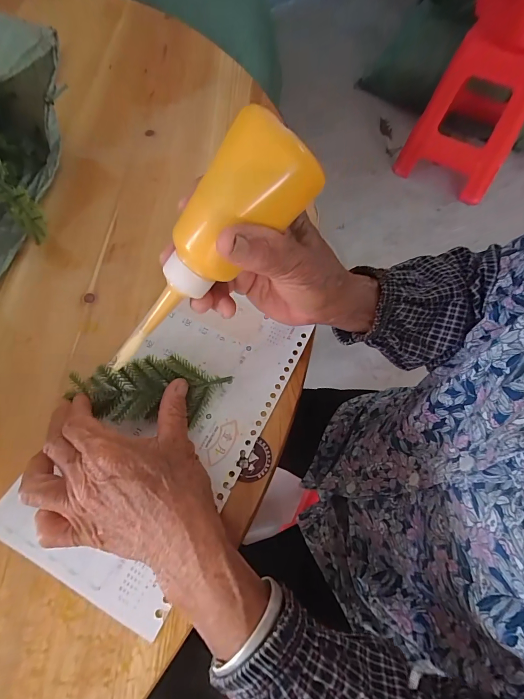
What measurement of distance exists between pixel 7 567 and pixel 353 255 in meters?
1.223

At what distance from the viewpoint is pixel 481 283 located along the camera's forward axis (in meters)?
0.298

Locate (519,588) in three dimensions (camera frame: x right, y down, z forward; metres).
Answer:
(0.150, 0.139, 0.203)

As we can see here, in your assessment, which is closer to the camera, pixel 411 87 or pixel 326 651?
pixel 326 651

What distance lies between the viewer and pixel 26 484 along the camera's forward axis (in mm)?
217

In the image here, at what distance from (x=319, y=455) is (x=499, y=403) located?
10.42 inches

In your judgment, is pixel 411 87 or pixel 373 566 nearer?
pixel 373 566

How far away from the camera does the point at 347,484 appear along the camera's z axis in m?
0.410

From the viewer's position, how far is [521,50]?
90.0 centimetres

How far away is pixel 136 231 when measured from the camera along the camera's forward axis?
13.99 inches

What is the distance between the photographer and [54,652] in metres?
0.212

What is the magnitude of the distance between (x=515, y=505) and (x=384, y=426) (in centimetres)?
18.1

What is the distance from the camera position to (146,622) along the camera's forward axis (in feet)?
0.719

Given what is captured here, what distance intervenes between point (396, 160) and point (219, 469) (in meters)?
1.414

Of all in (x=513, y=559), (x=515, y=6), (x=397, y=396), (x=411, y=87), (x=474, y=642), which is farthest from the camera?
(x=411, y=87)

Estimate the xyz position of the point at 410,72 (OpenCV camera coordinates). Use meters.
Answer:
(0.535, -1.002, 1.259)

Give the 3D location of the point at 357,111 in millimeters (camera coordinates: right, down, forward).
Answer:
(394, -979, 1434)

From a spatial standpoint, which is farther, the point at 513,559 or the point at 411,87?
the point at 411,87

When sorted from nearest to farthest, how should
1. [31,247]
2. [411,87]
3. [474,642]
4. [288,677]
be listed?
[288,677] < [474,642] < [31,247] < [411,87]

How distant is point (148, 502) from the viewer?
0.668 feet

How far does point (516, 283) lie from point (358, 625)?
1.223 feet

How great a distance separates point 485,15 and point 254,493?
1310mm

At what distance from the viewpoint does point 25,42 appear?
33.5 cm
